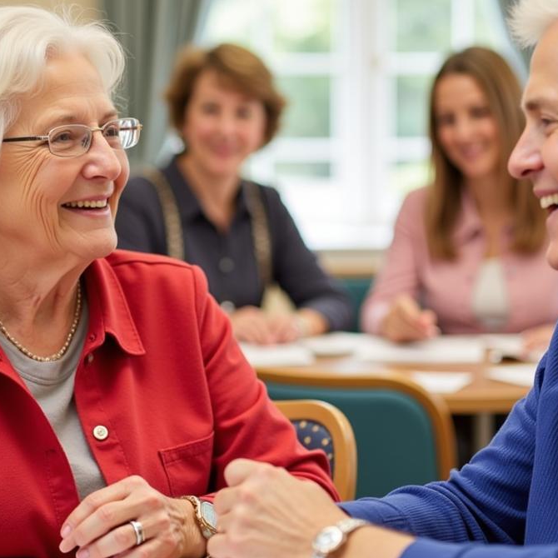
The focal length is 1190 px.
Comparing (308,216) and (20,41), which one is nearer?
(20,41)

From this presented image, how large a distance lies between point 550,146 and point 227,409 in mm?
683

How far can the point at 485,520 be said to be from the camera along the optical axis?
1.48 metres

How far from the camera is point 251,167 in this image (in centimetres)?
608

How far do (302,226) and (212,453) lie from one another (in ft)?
14.3

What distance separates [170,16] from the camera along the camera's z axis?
5.70m

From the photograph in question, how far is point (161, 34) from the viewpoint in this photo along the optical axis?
566cm

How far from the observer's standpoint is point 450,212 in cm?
393

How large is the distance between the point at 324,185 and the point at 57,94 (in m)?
4.41

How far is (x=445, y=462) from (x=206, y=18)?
3.89 m

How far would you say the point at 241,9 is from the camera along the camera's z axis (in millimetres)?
6029

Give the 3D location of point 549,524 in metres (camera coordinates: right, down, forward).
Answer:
(0.31, 0.28, 1.36)

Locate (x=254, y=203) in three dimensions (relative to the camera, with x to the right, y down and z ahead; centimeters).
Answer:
(-8, -26, 406)

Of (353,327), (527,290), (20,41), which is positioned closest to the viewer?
(20,41)

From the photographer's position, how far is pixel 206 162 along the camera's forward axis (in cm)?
394

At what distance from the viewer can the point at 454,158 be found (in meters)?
3.91

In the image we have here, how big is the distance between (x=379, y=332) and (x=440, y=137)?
70 centimetres

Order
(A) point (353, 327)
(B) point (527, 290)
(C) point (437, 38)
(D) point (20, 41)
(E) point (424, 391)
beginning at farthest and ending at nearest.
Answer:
(C) point (437, 38) > (A) point (353, 327) > (B) point (527, 290) > (E) point (424, 391) > (D) point (20, 41)

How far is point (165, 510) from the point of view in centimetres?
146

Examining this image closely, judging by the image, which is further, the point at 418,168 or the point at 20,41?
the point at 418,168

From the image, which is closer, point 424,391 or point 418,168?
point 424,391

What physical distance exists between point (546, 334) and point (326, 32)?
10.3ft

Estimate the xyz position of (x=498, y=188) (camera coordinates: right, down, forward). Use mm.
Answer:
(708, -291, 3831)
